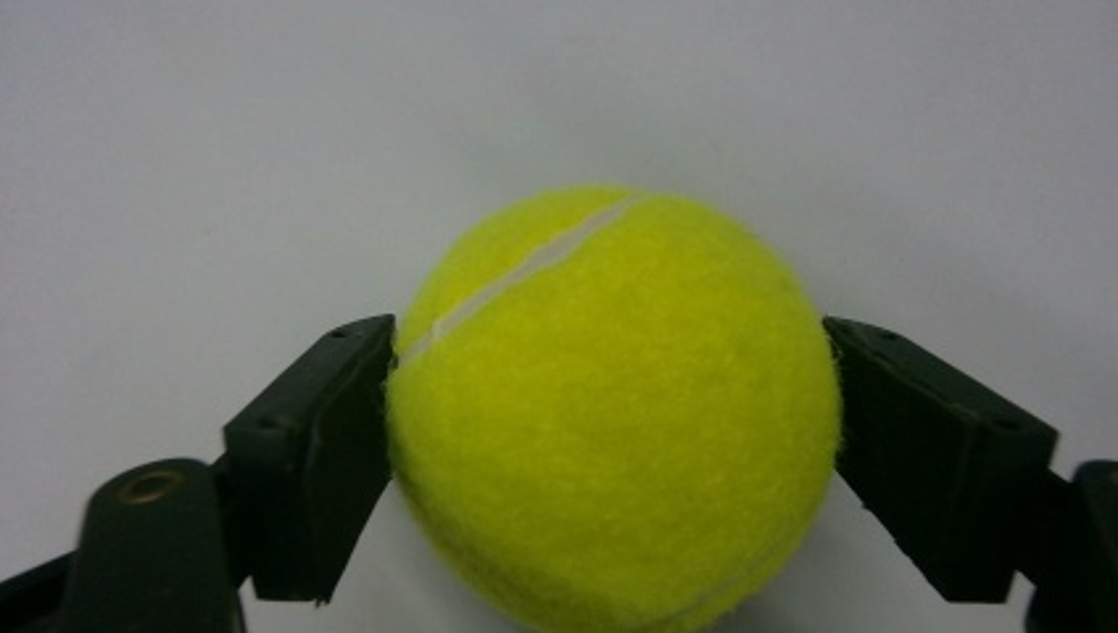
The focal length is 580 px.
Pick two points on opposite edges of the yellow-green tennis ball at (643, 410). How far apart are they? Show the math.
Physical size ~ 5.8 cm
Edges: (391, 410), (837, 410)
Size in pixels = 837 - 391 = 446 px
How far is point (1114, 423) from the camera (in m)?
0.12
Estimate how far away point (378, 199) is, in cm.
14.3
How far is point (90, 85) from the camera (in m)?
0.16
